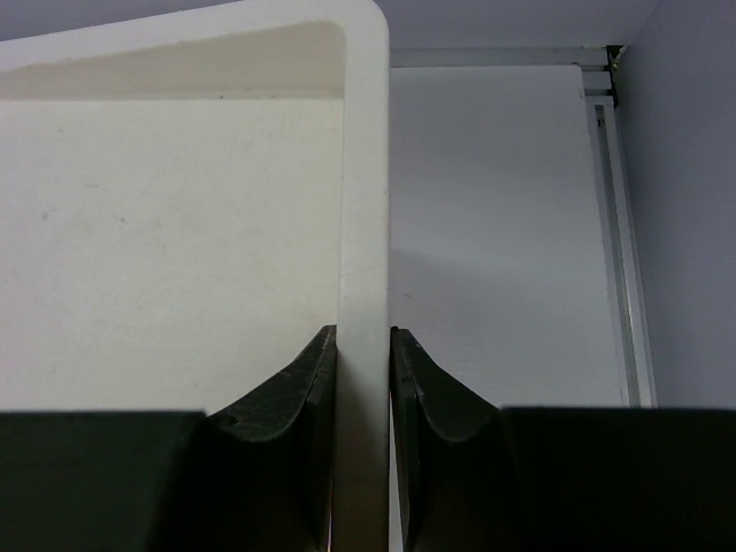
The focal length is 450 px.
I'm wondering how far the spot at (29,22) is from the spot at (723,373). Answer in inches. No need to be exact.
28 inches.
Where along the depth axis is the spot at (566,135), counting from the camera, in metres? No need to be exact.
0.44 metres.
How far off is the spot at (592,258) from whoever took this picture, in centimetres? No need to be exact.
41 centimetres.
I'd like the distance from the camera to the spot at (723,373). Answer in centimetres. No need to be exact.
35 centimetres.
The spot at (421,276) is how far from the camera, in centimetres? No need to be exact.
41 centimetres.
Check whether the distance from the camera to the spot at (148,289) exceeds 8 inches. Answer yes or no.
No.
